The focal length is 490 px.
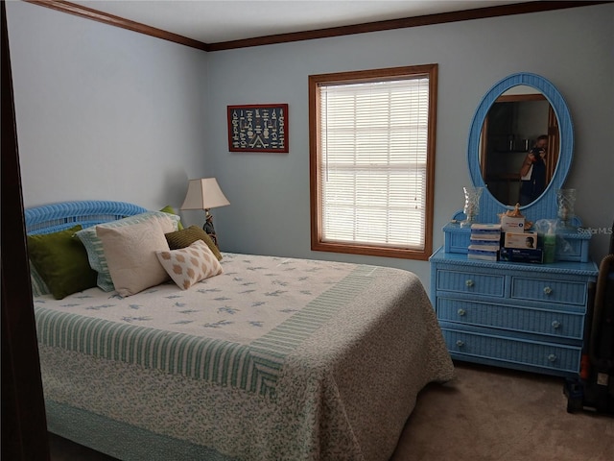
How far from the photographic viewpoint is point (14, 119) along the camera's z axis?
0.52 meters

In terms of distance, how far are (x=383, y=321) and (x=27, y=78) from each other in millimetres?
2523

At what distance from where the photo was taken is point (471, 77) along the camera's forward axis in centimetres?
349

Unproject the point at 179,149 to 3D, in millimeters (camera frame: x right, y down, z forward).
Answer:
(-1087, -694, 4188)

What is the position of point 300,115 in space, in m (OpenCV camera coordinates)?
(-0.05, -0.96, 4.11)

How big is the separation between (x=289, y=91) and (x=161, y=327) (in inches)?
99.7

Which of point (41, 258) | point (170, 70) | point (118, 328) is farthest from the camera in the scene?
point (170, 70)

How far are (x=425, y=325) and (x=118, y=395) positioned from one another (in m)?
1.70

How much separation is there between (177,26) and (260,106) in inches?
35.9

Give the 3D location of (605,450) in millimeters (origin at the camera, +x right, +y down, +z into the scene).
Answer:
(1458, 1074, 2389)

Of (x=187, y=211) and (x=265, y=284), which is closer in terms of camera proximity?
(x=265, y=284)

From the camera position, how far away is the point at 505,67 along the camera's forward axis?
339cm

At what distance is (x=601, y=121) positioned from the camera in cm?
319

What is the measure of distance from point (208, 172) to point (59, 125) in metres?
1.56

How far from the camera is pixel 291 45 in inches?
159

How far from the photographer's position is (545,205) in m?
3.37

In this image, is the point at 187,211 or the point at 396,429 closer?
the point at 396,429

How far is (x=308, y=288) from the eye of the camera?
110 inches

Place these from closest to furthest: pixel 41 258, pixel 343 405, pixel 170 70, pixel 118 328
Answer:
1. pixel 343 405
2. pixel 118 328
3. pixel 41 258
4. pixel 170 70

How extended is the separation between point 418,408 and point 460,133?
1950mm

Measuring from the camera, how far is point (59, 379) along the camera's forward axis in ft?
7.61

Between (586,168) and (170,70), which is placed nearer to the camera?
(586,168)

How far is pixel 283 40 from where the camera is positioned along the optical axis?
404cm
